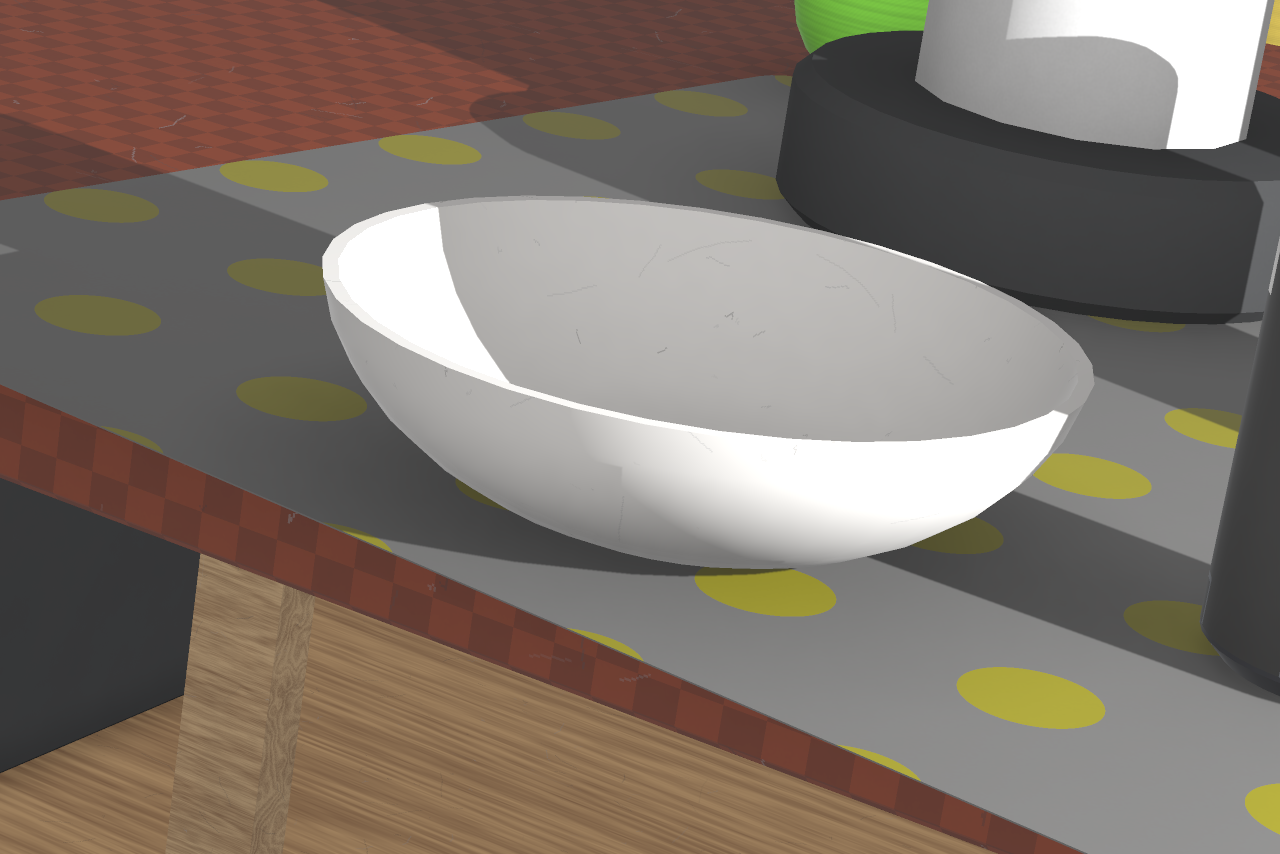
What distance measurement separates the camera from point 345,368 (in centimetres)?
75.0

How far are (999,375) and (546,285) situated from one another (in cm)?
9.3

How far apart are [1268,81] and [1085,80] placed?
287 mm

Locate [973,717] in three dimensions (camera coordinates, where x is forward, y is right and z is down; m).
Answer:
(0.624, 0.056, 0.049)

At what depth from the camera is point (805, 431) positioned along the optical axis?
734mm

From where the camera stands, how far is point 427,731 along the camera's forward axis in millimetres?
2589

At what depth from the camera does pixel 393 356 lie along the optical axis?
647 millimetres

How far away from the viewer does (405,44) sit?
1026 mm

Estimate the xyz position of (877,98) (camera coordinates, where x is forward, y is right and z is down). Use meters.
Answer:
(0.891, 0.057, -0.078)

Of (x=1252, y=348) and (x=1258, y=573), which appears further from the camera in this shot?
(x=1252, y=348)

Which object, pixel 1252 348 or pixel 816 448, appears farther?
pixel 1252 348

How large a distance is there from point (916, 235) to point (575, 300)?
5.80 inches

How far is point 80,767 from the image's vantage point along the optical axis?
2451mm

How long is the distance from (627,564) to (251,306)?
145mm

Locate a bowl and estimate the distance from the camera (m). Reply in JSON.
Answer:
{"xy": [699, 361], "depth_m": 0.747}

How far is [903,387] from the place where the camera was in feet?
2.411

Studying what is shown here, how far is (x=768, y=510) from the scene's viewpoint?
0.633 m

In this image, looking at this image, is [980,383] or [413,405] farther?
[980,383]
